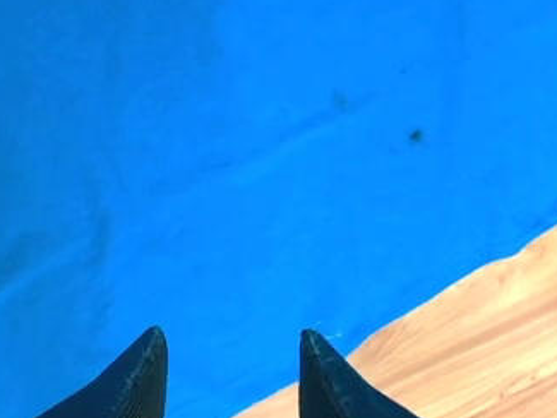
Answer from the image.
What distance separates the shirt located at <191, 64> from the camera? Reply in plain English. Answer: Estimated at 10.2 inches.
I'd like the distance from the camera to point <513, 405>. Reply in plain English. Answer: About 16.6 inches from the camera.
Now determine: point <228, 372> or point <196, 153>, which is farther from the camera? Reply in plain English. Answer: Point <228, 372> is farther.
How far does the camera sit from point <484, 192>? Reply in plain English. Answer: It's about 13.6 inches away.
Figure out whether point <88, 143> or point <391, 408> is nearer the camera. Reply in plain English. Answer: Point <391, 408> is in front.
What depth does the camera see point <352, 228> at? Reply in plain English. Answer: Its depth is about 12.5 inches.
How distant is point <391, 408> from the shirt located at <191, 64>? Reply in plain English. Answer: That's roughly 7.3 inches.
